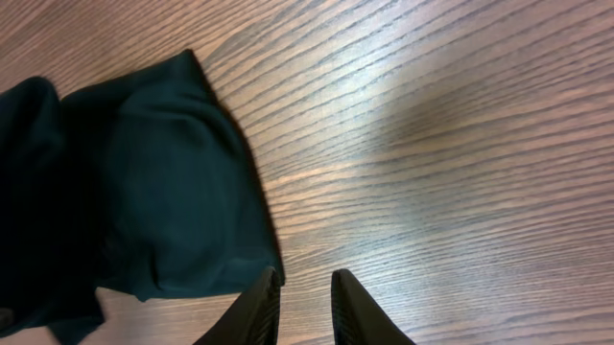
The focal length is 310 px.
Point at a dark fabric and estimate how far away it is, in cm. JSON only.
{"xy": [135, 218], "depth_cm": 31.9}
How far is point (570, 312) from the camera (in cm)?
23.5
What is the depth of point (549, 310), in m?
0.238
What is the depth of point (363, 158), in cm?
24.2
